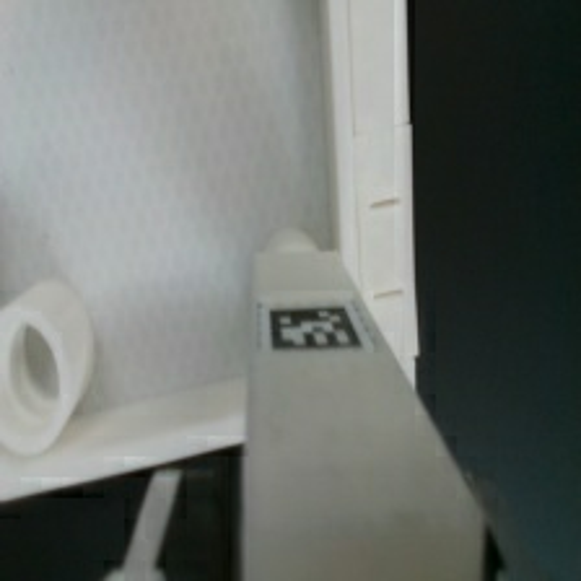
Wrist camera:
**Question:** How far away does the round socket near (32, 364) sit from the point where this was shot?
A) 0.662m B) 0.273m C) 0.175m D) 0.425m
**Answer:** C

**Question:** How far away does the spot at pixel (24, 156) sit from the point where this was shot?
A) 0.342m B) 0.167m
**Answer:** B

**Question:** How far away does the spot at pixel (450, 167) sit from the point where this was shot?
A) 0.183m B) 0.115m
**Answer:** A

**Question:** How far away does the spot at pixel (494, 442) sit from the point where this was shot?
A) 0.202m B) 0.332m
**Answer:** A

**Question:** How far away does the spot at pixel (309, 110) sit from the point where this was shot?
A) 0.173m B) 0.026m C) 0.049m D) 0.092m
**Answer:** A

**Question:** How far away does the spot at pixel (444, 154) sit from the point where this was shot?
A) 0.507m B) 0.257m C) 0.361m D) 0.183m
**Answer:** D

**Question:** In this picture, how far from the camera is the spot at pixel (418, 333)?
A) 0.192m B) 0.088m C) 0.420m D) 0.040m
**Answer:** A

**Question:** The spot at pixel (193, 203) — depth?
A) 0.084m B) 0.362m C) 0.174m D) 0.752m
**Answer:** C

